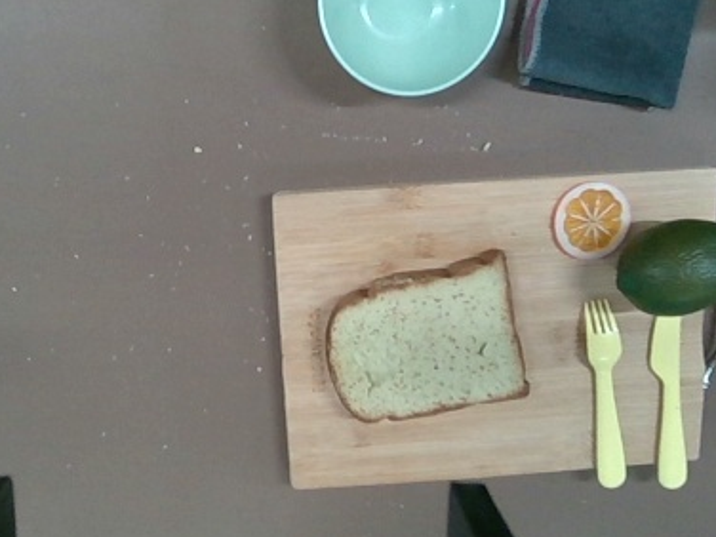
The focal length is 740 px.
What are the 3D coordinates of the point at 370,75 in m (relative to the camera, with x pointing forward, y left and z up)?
(0.486, -0.008, 0.128)

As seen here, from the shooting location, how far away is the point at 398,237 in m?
0.545

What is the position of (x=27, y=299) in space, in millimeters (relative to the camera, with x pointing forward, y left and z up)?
(537, 250, -24)

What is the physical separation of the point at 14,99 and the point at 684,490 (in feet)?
2.004

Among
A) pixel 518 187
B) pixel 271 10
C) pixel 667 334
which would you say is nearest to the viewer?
pixel 271 10

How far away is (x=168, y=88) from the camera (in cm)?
51.0

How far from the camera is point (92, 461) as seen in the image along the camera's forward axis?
22.77 inches

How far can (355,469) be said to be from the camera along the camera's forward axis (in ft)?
1.939

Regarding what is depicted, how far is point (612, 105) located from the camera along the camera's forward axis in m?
0.550

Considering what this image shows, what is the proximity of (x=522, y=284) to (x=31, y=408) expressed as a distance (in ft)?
1.280

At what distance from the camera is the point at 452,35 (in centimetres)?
49.9

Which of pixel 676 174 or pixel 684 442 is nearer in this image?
pixel 676 174

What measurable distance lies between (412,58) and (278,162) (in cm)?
12.0

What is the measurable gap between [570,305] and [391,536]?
240mm

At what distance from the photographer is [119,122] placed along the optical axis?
51.1 cm

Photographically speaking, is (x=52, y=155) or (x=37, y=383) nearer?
(x=52, y=155)

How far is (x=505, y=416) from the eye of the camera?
59.3 centimetres

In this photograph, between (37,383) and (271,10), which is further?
(37,383)

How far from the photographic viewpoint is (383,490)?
0.614 m

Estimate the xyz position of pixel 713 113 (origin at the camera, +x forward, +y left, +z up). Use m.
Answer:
(0.559, -0.259, 0.115)

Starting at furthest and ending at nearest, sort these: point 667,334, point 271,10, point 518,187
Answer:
1. point 667,334
2. point 518,187
3. point 271,10

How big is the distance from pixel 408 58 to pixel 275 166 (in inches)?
4.78

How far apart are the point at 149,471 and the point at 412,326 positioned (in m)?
0.242
